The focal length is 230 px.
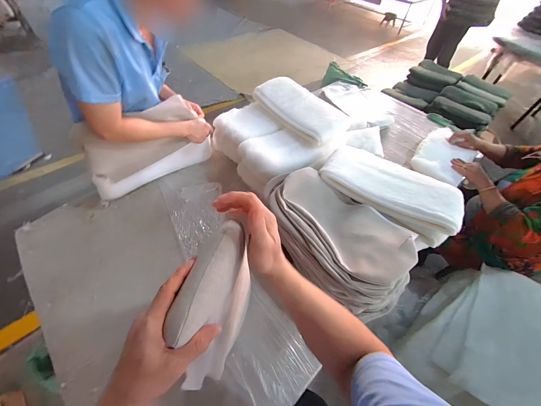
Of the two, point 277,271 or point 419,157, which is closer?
point 277,271

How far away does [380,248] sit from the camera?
25.42 inches

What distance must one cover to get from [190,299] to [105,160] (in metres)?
0.727

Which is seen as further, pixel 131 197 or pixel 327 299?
pixel 131 197

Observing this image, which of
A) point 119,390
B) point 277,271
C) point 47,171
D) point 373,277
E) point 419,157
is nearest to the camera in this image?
point 119,390

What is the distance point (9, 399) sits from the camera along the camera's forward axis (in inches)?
40.28

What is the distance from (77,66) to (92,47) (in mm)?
59

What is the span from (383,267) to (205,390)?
0.539 m

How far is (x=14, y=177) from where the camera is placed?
76.51 inches

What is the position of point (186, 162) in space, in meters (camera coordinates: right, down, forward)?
(-0.378, -0.180, 1.035)

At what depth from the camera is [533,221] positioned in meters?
0.845

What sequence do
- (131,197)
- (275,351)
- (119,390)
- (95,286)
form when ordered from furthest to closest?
(131,197)
(95,286)
(275,351)
(119,390)

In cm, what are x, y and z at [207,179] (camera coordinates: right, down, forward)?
(-28.3, -10.6, 103.8)

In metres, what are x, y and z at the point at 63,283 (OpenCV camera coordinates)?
(-0.628, 0.244, 0.697)

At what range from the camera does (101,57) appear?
569 mm

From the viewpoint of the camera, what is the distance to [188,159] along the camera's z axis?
103.2 cm

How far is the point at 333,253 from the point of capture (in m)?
0.631

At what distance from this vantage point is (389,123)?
4.066 ft

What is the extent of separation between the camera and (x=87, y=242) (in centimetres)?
79.1

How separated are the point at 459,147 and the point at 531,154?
0.897ft

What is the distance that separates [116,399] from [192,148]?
0.894 metres

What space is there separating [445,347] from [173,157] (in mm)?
1317
